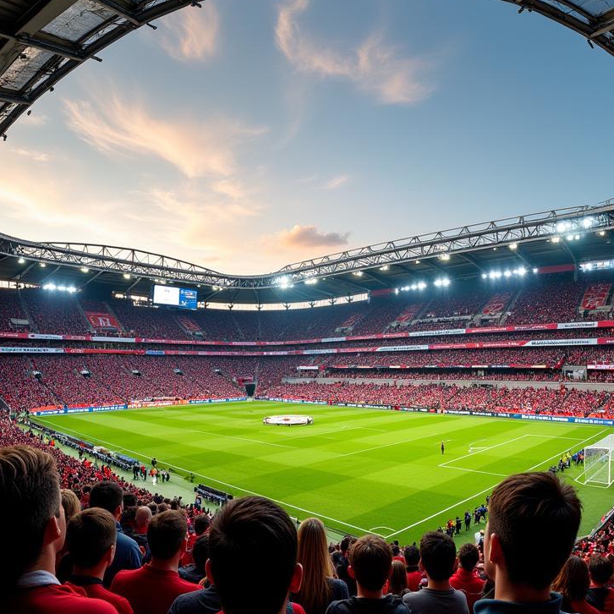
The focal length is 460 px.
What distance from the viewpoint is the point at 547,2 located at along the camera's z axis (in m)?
15.3

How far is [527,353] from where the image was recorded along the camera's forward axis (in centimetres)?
5610

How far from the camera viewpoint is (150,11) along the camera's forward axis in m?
15.7

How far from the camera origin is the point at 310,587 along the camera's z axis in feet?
13.9

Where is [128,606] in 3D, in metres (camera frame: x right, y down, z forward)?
(-1.26, 2.14, 3.21)

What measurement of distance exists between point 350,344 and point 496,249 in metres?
30.3

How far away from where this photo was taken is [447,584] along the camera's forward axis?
4.44 meters

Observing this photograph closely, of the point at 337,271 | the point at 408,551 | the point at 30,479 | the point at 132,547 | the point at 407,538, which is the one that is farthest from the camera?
the point at 337,271

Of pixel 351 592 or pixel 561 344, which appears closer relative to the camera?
pixel 351 592

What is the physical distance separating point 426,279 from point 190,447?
5087 cm

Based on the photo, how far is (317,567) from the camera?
4328mm

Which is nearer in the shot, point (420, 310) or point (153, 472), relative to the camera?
point (153, 472)

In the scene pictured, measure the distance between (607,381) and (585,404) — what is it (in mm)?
5189

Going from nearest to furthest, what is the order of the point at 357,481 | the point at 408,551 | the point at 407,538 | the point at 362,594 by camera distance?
1. the point at 362,594
2. the point at 408,551
3. the point at 407,538
4. the point at 357,481

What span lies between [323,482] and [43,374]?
48.8 metres

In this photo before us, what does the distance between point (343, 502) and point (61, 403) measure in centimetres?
4488

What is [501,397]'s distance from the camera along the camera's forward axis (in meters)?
50.9

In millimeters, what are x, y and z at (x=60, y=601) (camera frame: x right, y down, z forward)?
(-1071, 1294, 2002)

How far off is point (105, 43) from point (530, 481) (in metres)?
19.7

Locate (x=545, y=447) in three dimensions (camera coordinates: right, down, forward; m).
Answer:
(17.06, 10.08, 30.89)

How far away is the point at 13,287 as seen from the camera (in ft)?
222

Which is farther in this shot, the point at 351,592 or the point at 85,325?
the point at 85,325

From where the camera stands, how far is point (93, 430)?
138ft
